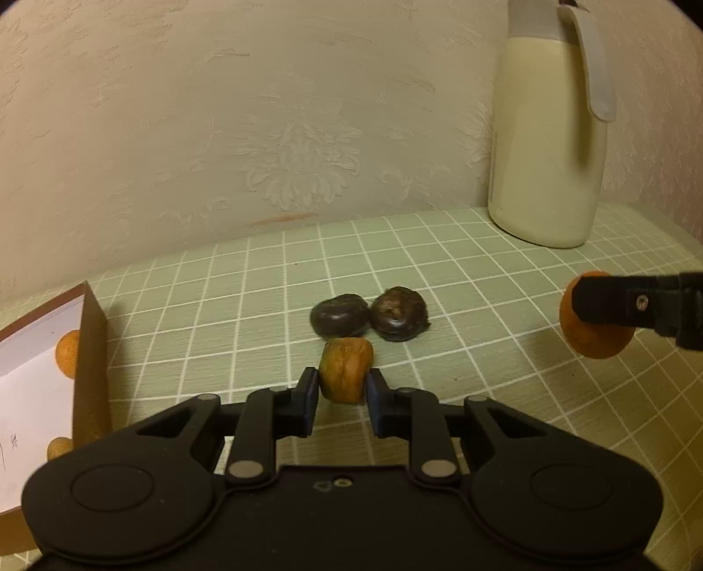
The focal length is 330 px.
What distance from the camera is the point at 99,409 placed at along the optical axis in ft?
0.507

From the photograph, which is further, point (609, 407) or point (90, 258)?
point (90, 258)

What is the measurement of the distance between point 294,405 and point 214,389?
107 mm

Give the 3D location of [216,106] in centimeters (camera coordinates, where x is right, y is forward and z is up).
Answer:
(-13.6, 28.1, 19.9)

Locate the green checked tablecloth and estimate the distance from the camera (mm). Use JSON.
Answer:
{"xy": [483, 281], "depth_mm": 255}

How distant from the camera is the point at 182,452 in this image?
6.1cm

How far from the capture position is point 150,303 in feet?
0.877

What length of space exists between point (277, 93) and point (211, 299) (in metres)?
0.220

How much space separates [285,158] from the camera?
330mm

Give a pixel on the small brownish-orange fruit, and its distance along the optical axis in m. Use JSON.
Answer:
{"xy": [345, 371], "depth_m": 0.143}

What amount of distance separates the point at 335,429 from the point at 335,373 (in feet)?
0.133

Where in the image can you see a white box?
(40, 365)

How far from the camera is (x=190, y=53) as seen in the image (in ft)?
0.780

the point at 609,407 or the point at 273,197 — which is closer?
the point at 609,407

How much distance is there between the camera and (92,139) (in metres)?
0.257

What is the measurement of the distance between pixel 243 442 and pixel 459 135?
1.287 ft

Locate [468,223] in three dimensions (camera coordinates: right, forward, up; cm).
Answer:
(13.7, 34.2, 8.2)

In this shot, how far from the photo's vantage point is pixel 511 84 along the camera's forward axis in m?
0.237

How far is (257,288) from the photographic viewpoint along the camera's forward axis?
0.272 m

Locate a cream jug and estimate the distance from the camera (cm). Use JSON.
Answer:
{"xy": [549, 132], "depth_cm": 22.7}

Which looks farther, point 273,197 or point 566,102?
point 273,197
